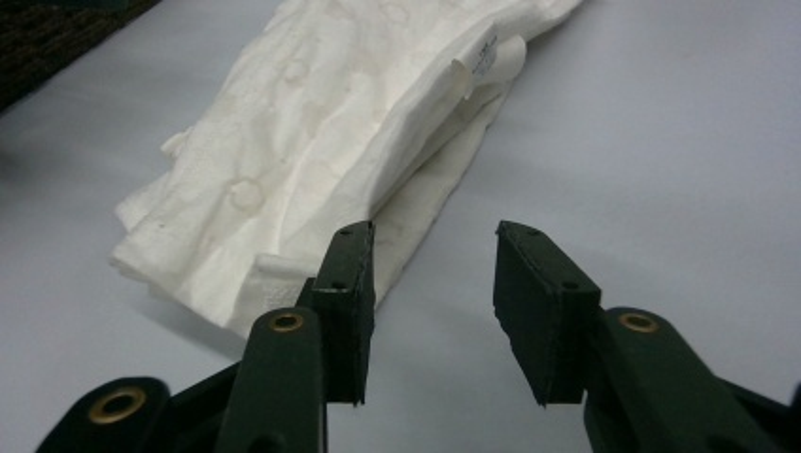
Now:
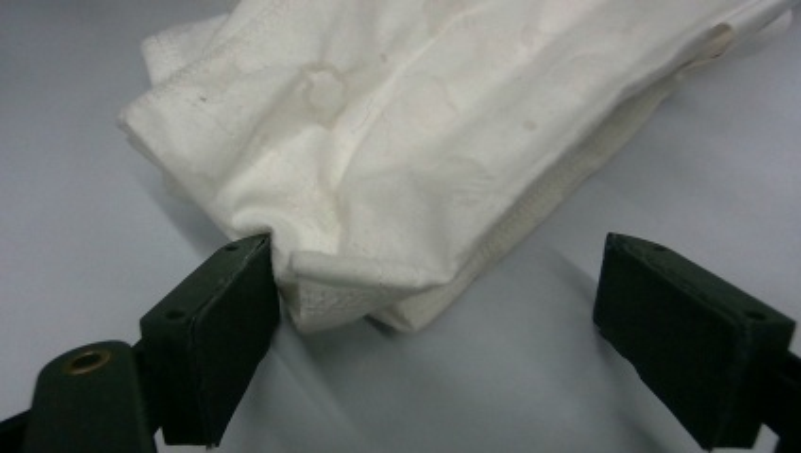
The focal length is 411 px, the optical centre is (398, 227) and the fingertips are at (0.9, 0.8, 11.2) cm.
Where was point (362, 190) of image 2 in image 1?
[288, 248]
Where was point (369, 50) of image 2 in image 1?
[270, 159]
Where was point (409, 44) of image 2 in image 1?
[298, 147]
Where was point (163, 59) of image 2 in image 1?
[133, 214]
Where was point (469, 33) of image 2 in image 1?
[336, 128]
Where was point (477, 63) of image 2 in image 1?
[347, 144]
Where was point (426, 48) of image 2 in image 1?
[311, 146]
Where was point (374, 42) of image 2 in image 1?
[273, 153]
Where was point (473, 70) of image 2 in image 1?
[345, 149]
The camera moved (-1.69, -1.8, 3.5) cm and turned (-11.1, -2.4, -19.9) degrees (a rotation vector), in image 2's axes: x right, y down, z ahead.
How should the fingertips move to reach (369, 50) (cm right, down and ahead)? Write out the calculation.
Match in image 1: (270, 159)
Lens distortion: small
With the camera's turn undone = (270, 159) rotated by (11.1, 2.4, 19.9) degrees = (327, 37)
Shift in x = 327 - 369 = -42 px
Pixels from centre = 327 - 398 = -71 px
Depth = (focal length * move right - pixels from centre * move ahead) / shift = (411 * (-1.69) - (-71) * 3.5) / (-42) = (-694.59 - (-248.5)) / (-42) = -446.09 / (-42) = 10.6 cm
Right of the camera = (x - centre x) * depth / focal length = (369 - 398) * 10.6 / 411 = -0.7 cm
Down from the camera = (y - centre y) * depth / focal length = (50 - 227) * 10.6 / 411 = -4.6 cm
Offset = (right, down, depth) - fingertips = (-0.7, -4.6, 10.6) - (0.9, 0.8, 11.2) = (-1.6, -5.4, -0.6) cm
Between the fingers? no
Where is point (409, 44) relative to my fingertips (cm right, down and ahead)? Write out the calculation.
Match in image 1: (298, 147)
Lens distortion: small
With the camera's turn undone = (298, 147) rotated by (11.1, 2.4, 19.9) degrees = (359, 34)
Shift in x = 359 - 409 = -50 px
Pixels from centre = 359 - 398 = -39 px
Depth = (focal length * move right - pixels from centre * move ahead) / shift = (411 * (-1.69) - (-39) * 3.5) / (-50) = (-694.59 - (-136.5)) / (-50) = -558.09 / (-50) = 11.2 cm
Right of the camera = (x - centre x) * depth / focal length = (409 - 398) * 11.2 / 411 = 0.3 cm
Down from the camera = (y - centre y) * depth / focal length = (44 - 227) * 11.2 / 411 = -5.0 cm
Offset = (right, down, depth) - fingertips = (0.3, -5.0, 11.2) - (0.9, 0.8, 11.2) = (-0.6, -5.8, 0.0) cm
Between the fingers? no
